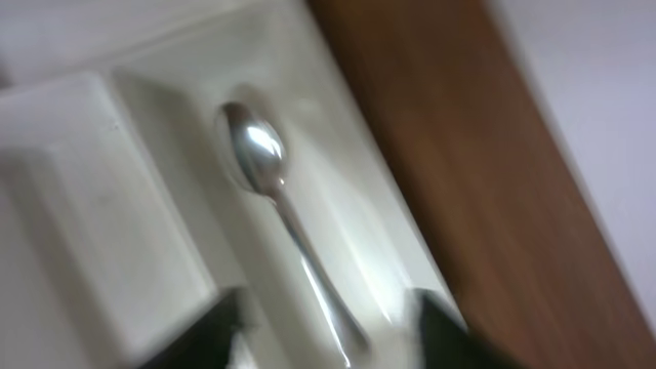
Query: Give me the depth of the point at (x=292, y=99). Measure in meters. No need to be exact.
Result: About 0.20m.
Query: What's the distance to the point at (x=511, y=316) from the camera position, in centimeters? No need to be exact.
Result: About 25cm.
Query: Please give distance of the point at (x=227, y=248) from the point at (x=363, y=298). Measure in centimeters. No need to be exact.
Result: About 9cm.
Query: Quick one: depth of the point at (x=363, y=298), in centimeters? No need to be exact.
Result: About 21cm.
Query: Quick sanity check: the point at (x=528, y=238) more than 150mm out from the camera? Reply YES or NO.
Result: YES.
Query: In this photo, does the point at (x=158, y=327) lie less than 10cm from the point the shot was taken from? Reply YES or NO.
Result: NO.
